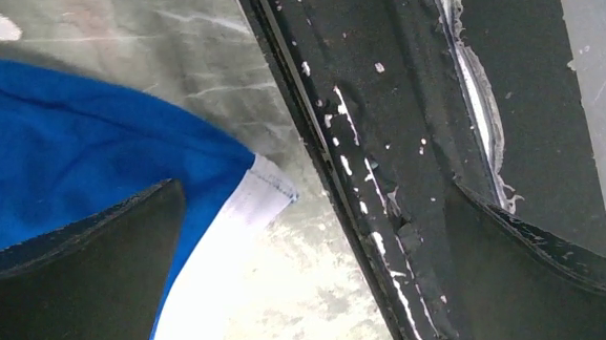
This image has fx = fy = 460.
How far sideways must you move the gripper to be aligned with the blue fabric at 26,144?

4 in to the left, more or less.

